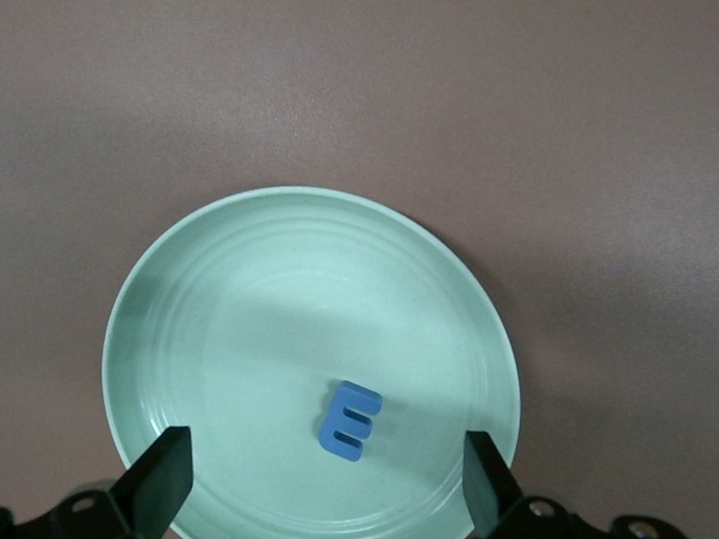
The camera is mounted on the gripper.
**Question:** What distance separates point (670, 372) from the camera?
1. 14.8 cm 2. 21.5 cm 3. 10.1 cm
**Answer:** 2

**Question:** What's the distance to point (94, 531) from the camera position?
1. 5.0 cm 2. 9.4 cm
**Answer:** 2

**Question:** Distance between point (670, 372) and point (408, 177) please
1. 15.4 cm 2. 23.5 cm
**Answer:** 1

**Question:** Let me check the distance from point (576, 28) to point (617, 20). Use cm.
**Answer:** 1.6 cm

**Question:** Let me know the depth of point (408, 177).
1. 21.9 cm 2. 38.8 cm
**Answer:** 1

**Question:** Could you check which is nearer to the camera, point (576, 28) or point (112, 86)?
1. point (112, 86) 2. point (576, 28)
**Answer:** 2

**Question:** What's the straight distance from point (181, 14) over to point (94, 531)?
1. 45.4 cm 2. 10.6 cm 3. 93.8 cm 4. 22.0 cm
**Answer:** 4

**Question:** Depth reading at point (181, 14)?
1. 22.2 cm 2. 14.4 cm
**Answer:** 1

